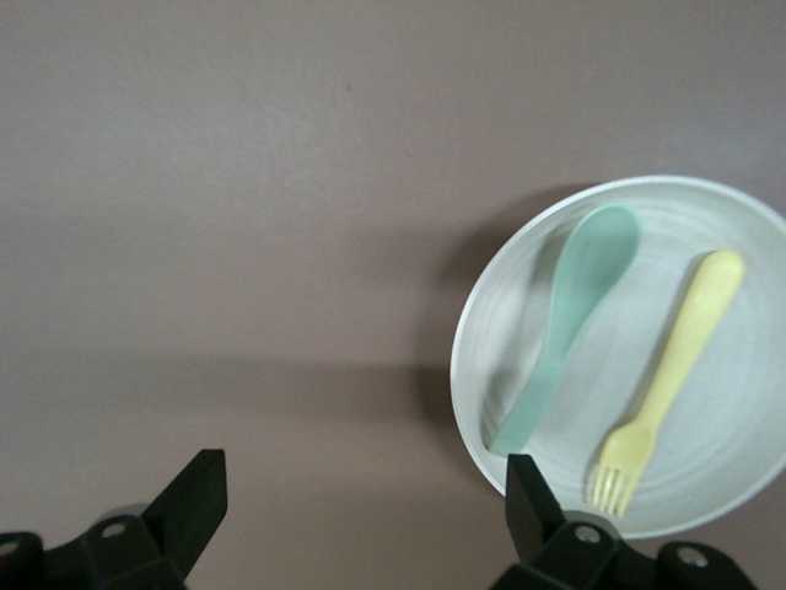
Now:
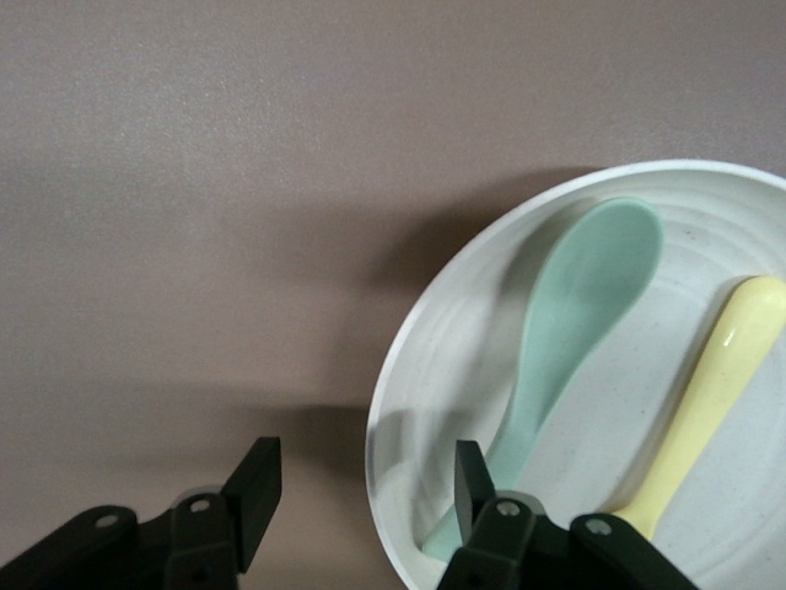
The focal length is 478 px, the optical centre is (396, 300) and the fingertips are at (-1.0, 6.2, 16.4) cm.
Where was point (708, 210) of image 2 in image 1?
[676, 207]
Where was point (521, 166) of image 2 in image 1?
[545, 184]
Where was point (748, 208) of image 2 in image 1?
[704, 205]
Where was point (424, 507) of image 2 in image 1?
[488, 421]
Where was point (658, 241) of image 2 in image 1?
[640, 230]
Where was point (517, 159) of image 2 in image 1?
[542, 180]
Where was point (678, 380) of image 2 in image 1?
[665, 327]
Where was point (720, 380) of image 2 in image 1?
[696, 325]
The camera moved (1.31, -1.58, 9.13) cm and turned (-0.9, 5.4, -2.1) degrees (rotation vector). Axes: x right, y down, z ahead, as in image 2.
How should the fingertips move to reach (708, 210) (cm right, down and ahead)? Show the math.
In image 1: (676, 207)
Lens distortion: small
With the camera's turn undone = (676, 207) rotated by (0.9, -5.4, 2.1) degrees = (622, 213)
Disparity in x = 622 − 708 = -86 px
Pixels from centre = 622 − 396 = 226 px
Depth = (focal length × move right − pixels from centre × move ahead) ÷ disparity = (478 × 1.31 − 226 × 9.13) ÷ (-86) = (626.18 − 2063.38) ÷ (-86) = -1437.2 ÷ (-86) = 16.7 cm
Right of the camera = (x − centre x) × depth ÷ focal length = (708 − 396) × 16.7 ÷ 478 = 10.9 cm
Down from the camera = (y − centre y) × depth ÷ focal length = (210 − 300) × 16.7 ÷ 478 = -3.1 cm
Offset = (right, down, depth) − fingertips = (10.9, -3.1, 16.7) − (-1.0, 6.2, 16.4) = (11.9, -9.3, 0.3) cm
Is that point where the fingertips would close? no
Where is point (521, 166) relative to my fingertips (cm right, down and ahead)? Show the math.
In image 1: (545, 184)
Lens distortion: small, but the parallax is too slight for a reliable depth
Depth ≈ 16.9 cm
Right of the camera = (x − centre x) × depth ÷ focal length = (521 − 396) × 16.9 ÷ 478 = 4.4 cm
Down from the camera = (y − centre y) × depth ÷ focal length = (166 − 300) × 16.9 ÷ 478 = -4.7 cm
Offset = (right, down, depth) − fingertips = (4.4, -4.7, 16.9) − (-1.0, 6.2, 16.4) = (5.4, -10.9, 0.5) cm
Is that point where the fingertips would close? no
